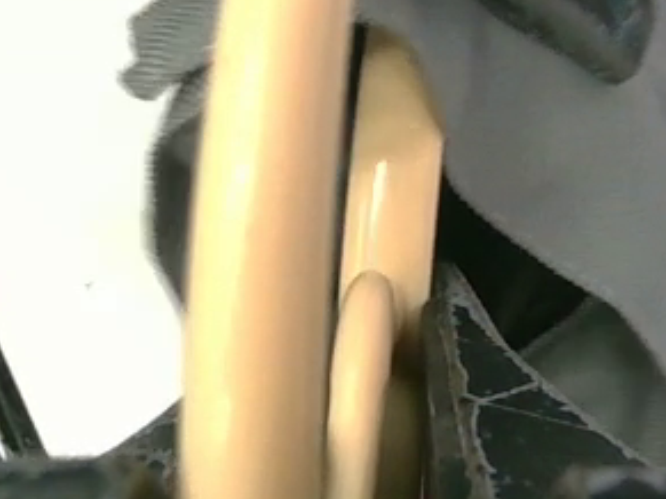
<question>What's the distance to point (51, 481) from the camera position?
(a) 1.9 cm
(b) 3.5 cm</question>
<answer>b</answer>
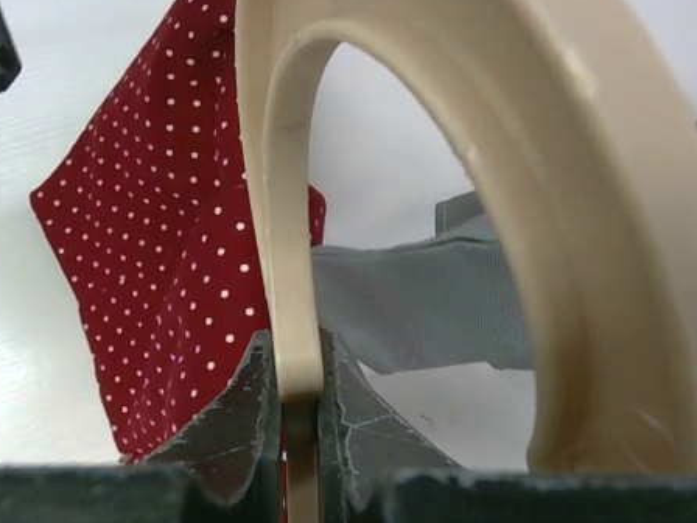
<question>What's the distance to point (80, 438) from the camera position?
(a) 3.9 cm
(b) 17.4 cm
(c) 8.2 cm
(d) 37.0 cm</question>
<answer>d</answer>
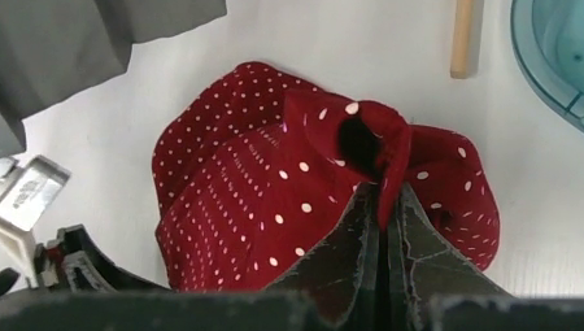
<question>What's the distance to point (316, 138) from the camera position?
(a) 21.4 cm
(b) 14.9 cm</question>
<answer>b</answer>
